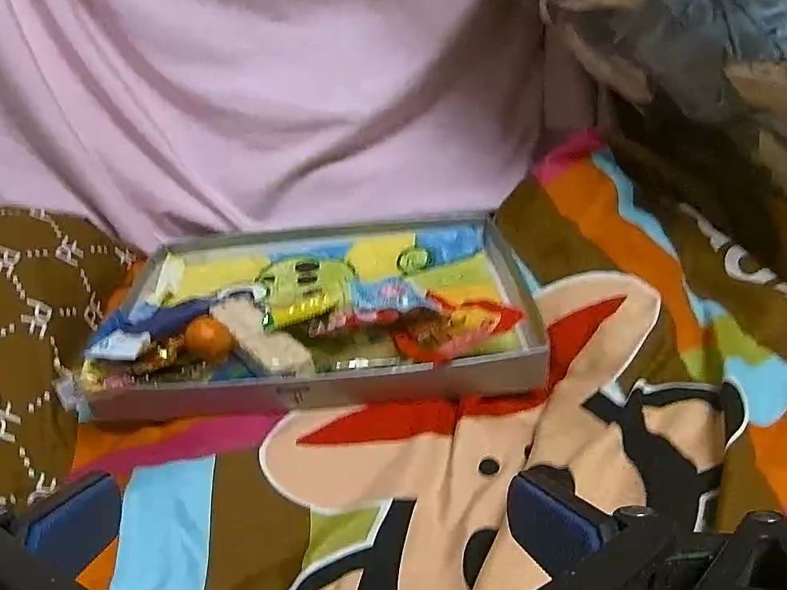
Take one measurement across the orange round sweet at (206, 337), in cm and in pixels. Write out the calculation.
Real span ≈ 3.9 cm
Edge pixels: (186, 328), (230, 349)
Apparent span = √((230 − 186)² + (349 − 328)²) = 49 px
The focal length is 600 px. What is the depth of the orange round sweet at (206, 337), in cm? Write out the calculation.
Depth = focal length × real span ÷ apparent span = 600 × 3.9 ÷ 49 = 47.8 cm
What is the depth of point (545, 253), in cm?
50.3
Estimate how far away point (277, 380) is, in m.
0.41
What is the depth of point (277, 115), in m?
0.62
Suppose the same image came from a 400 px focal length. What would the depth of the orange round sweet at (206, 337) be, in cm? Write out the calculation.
Depth = focal length × real span ÷ apparent span = 400 × 3.9 ÷ 49 = 31.8 cm
